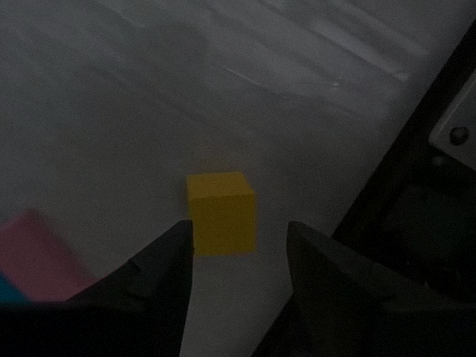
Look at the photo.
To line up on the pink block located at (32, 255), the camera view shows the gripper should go down.
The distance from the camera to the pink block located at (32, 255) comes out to 6.3 inches.
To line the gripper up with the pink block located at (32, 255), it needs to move 4.0 inches to the left.
